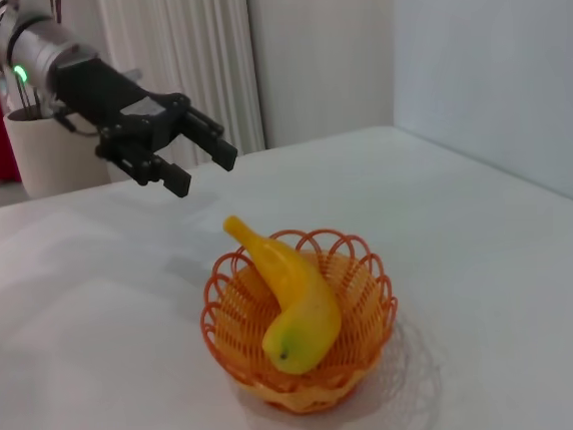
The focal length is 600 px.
which is deeper the basket near column 360, row 324 or the surface at column 20, row 264 the surface at column 20, row 264
which is deeper the surface at column 484, row 357 or the surface at column 405, row 262 the surface at column 405, row 262
which is deeper the surface at column 189, row 241 or the surface at column 64, row 422 the surface at column 189, row 241
which is deeper the surface at column 556, row 7 or the surface at column 207, row 169 the surface at column 207, row 169
If I drew a straight line from the basket near column 360, row 324 to the surface at column 484, row 357, how long would it be? Round it. 8 cm
Kindly provide the distance between the surface at column 64, row 422 and the surface at column 405, row 262. Round it. 28 cm
How far is the surface at column 207, row 169 to the surface at column 189, row 241? Round it. 21 cm
